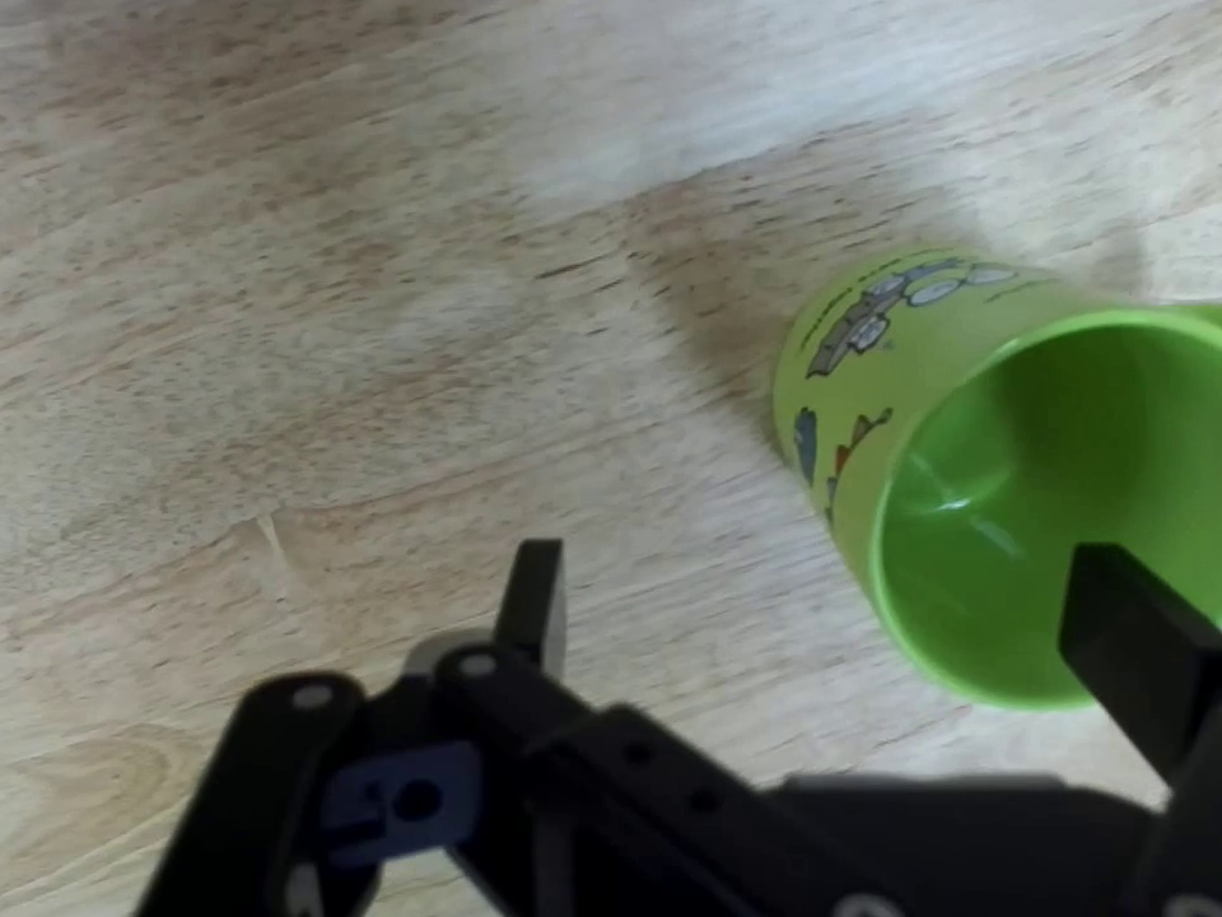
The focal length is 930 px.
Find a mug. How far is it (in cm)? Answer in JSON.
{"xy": [1027, 415], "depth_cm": 26.3}
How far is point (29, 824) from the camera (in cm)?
30.0
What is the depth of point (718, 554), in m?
0.284
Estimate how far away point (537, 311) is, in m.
0.252
